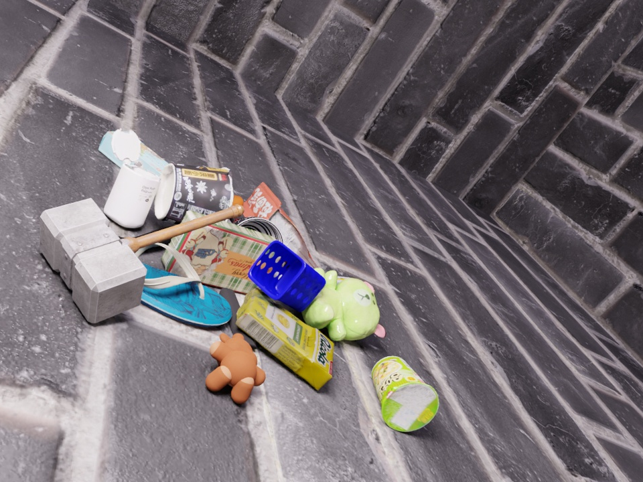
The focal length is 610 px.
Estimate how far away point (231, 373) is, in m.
0.869
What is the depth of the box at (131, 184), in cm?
111.2
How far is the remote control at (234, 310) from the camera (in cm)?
104.0
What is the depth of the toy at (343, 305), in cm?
120.1
